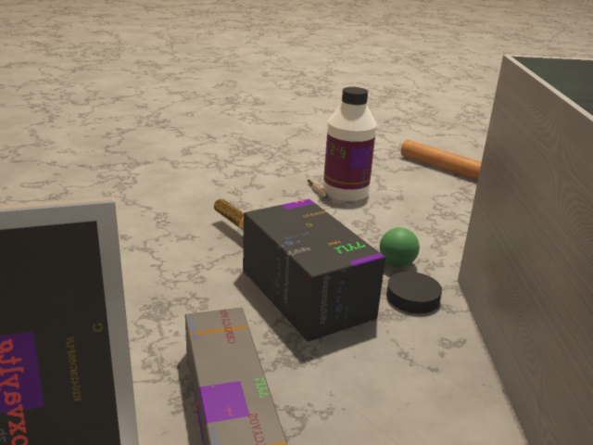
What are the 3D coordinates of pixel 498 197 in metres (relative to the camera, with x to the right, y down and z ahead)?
(0.164, -0.021, 0.508)

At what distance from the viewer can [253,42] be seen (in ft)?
5.028

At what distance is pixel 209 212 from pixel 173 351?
0.245 meters

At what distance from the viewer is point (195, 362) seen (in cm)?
43.0

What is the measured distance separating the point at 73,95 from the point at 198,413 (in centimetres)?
80.7

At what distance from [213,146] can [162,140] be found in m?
0.078

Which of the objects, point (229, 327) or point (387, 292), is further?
point (387, 292)

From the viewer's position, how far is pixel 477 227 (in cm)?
55.6

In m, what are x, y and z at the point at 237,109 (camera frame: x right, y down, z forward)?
(-0.099, -0.190, 1.053)

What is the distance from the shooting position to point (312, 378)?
0.477 meters

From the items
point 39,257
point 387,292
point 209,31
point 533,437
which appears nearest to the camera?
point 39,257

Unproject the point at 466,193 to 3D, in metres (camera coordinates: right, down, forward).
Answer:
(0.218, -0.037, 0.797)

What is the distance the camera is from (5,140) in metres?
0.878

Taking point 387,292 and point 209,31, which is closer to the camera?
point 387,292

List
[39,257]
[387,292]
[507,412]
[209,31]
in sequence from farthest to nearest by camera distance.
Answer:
1. [209,31]
2. [387,292]
3. [507,412]
4. [39,257]

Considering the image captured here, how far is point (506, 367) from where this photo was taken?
47.6cm

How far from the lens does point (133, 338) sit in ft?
1.668

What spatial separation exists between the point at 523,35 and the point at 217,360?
1.657 metres

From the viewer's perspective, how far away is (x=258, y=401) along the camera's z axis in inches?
15.74

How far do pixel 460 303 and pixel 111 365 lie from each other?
362 mm

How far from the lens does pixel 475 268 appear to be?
557 mm

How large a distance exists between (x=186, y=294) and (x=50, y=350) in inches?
10.67
